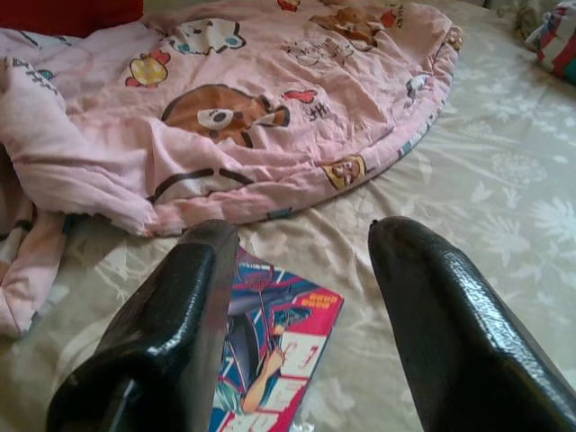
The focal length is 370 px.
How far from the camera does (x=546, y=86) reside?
2.652 ft

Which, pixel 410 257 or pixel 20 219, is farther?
pixel 20 219

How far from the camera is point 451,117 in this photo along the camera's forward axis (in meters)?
0.686

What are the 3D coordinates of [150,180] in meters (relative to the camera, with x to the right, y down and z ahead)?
(-0.168, -0.042, 0.455)

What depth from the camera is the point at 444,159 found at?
595 mm

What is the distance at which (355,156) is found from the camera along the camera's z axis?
20.64 inches

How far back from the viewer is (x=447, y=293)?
0.208 feet

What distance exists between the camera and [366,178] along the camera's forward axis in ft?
1.735

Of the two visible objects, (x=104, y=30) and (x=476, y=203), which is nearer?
(x=476, y=203)

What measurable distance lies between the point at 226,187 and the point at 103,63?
0.386m

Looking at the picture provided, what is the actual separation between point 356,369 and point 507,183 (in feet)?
1.344

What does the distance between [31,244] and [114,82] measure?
0.346 meters

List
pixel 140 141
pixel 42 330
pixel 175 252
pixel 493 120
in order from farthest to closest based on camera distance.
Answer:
1. pixel 493 120
2. pixel 140 141
3. pixel 42 330
4. pixel 175 252

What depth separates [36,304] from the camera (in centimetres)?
35.8

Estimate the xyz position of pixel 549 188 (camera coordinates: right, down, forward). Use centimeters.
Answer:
(42.0, -4.0, 56.7)

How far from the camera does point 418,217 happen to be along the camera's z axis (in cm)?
50.3

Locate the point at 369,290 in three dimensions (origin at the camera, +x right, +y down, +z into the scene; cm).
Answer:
(9.7, 8.8, 41.3)

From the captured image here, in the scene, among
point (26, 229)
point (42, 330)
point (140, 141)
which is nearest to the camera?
point (42, 330)

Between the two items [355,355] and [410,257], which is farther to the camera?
[355,355]

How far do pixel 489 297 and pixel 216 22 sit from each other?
0.895m

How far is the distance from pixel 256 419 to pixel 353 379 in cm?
10.0

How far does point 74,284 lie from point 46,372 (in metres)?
0.088

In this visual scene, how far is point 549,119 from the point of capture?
28.11 inches
